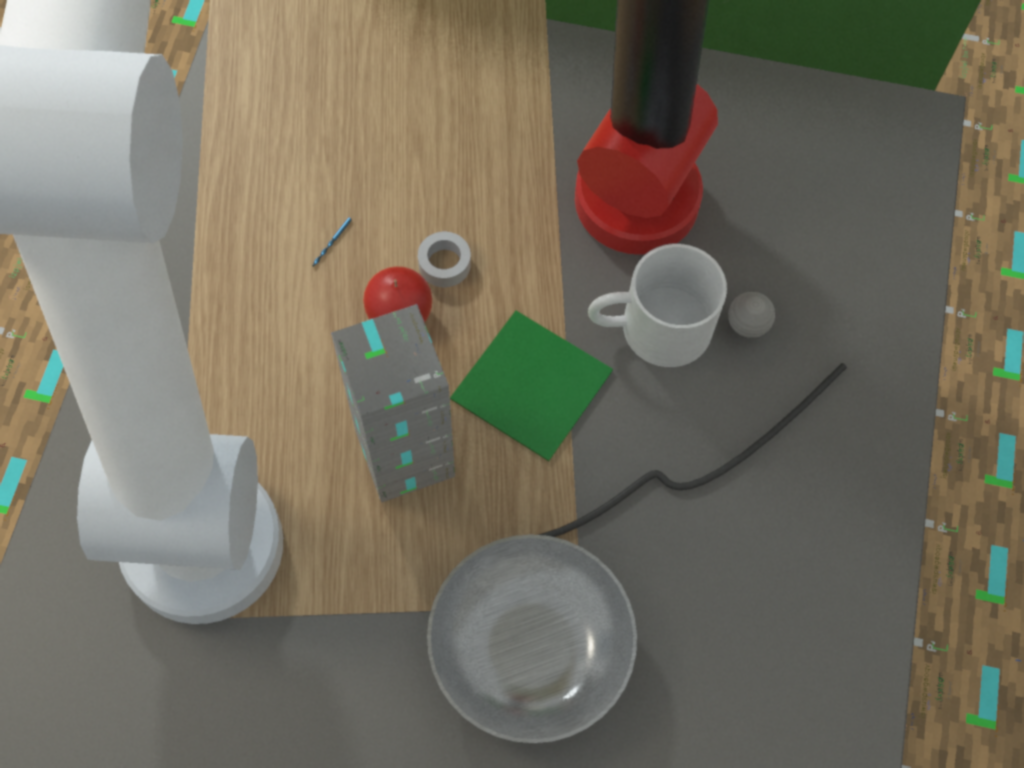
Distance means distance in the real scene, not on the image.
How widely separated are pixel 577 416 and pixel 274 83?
0.474 meters

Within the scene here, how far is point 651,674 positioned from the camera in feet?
3.694

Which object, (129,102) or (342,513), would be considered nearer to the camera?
(129,102)

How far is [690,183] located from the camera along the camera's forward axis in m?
1.279

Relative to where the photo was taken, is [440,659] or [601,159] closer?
[440,659]

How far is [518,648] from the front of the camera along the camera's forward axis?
3.701ft

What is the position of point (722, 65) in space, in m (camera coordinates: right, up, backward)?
(0.218, 0.329, -1.377)

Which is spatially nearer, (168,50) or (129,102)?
(129,102)

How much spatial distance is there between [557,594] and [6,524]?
1.227 m

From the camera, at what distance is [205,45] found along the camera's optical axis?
1.376m

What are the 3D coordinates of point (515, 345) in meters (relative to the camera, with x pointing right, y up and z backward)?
(0.003, 0.036, -1.240)

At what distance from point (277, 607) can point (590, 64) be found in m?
0.637

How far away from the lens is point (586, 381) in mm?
1227

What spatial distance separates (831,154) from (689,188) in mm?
167

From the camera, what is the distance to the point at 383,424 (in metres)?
1.024

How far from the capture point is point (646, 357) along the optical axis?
4.053ft

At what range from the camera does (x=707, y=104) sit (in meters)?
1.196
